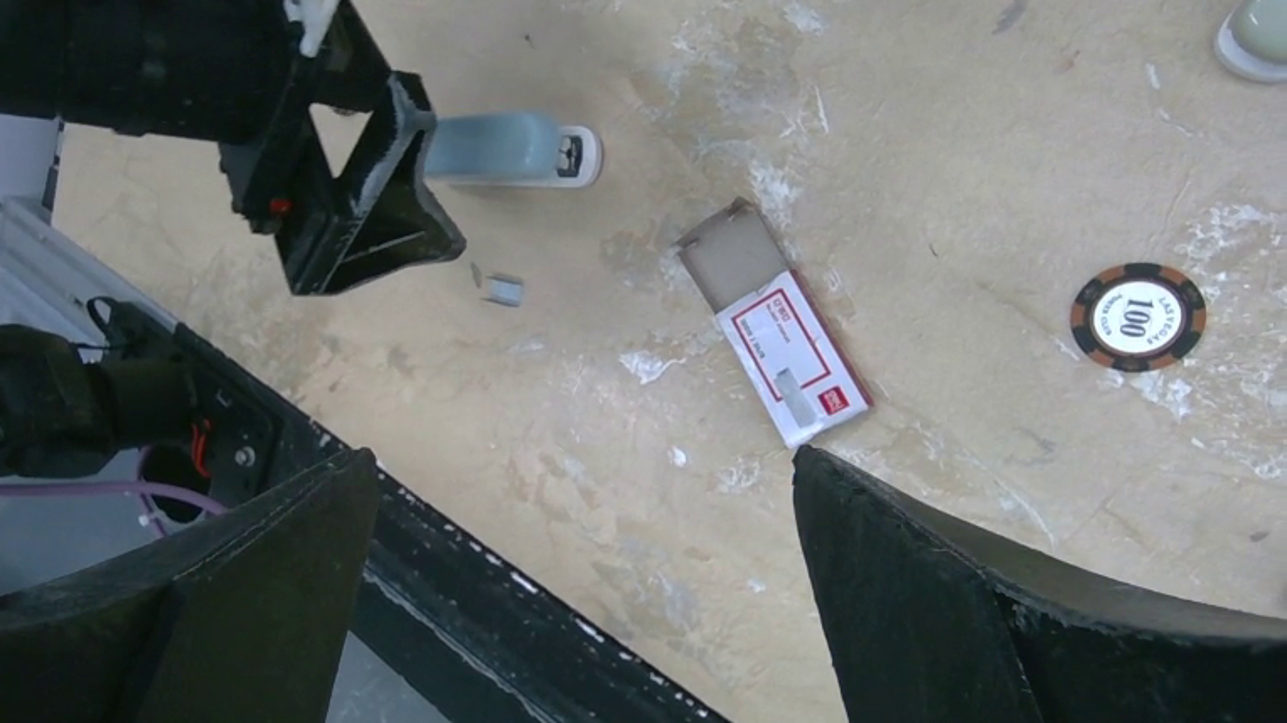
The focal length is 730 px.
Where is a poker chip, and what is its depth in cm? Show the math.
Pixel: (1141, 309)
Opposite edges: (1125, 264), (1151, 369)
Apparent size = sqrt((1151 - 1125)**2 + (369 - 264)**2) = 108 px
Real size ~ 3.9 cm
Depth = focal length * real size / apparent size = 730 * 3.9 / 108 = 26.4 cm
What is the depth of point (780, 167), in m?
0.321
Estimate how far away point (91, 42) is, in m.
0.208
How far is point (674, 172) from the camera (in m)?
0.345
